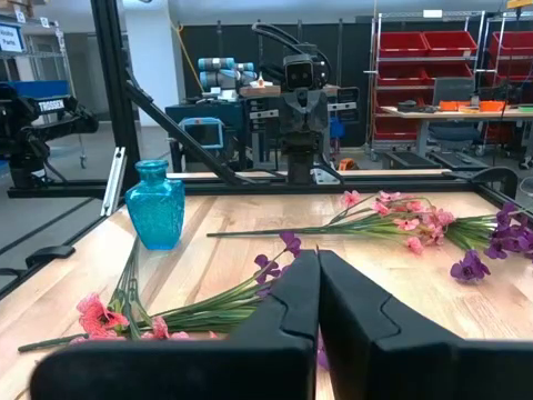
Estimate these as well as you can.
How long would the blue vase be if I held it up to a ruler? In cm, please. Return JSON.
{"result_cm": 13.0}

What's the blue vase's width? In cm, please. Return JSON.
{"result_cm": 7.7}

